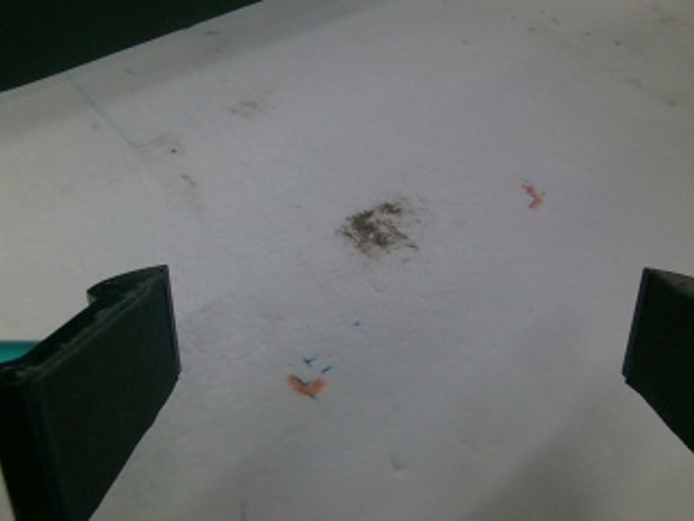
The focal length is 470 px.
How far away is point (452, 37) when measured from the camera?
8.63 inches

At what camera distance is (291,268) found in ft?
0.463

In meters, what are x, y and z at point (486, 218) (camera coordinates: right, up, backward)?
(0.047, 0.014, -0.156)

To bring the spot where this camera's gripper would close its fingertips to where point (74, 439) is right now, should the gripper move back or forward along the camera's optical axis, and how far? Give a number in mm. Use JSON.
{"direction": "back", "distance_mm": 51}

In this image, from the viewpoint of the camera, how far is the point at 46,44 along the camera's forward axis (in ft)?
0.579

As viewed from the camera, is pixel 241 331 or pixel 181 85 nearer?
pixel 241 331

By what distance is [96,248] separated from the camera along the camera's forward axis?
142 millimetres

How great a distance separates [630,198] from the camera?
0.165m

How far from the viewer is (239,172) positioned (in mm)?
162

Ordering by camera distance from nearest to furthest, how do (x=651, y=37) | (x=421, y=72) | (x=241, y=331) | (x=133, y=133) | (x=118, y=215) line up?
(x=241, y=331) → (x=118, y=215) → (x=133, y=133) → (x=421, y=72) → (x=651, y=37)

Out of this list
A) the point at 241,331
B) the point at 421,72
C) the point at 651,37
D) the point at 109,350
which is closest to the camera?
the point at 109,350

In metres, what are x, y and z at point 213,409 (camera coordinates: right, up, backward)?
(-0.033, -0.037, -0.117)

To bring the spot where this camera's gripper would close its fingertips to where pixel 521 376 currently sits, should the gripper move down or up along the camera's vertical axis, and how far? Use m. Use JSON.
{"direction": "down", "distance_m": 0.024}

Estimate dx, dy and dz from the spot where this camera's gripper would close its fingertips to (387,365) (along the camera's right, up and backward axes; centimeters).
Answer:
(-0.1, -2.1, -1.2)

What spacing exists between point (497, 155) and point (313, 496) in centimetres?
13.1

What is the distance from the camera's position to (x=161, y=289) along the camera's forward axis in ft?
0.303

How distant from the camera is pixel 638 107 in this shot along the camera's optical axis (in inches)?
7.74

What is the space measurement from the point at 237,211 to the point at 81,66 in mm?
103

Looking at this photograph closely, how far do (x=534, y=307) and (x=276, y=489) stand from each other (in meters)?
0.087

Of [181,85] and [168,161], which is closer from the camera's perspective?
[168,161]

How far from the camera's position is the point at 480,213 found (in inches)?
6.20

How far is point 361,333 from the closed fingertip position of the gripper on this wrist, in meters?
0.023

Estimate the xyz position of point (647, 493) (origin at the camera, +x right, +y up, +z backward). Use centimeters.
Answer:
(7.2, -5.6, -11.0)

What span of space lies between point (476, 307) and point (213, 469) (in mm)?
82

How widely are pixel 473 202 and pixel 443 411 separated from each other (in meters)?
0.073

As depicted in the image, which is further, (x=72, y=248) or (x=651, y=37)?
(x=651, y=37)

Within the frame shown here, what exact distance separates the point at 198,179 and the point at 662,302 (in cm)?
13.6
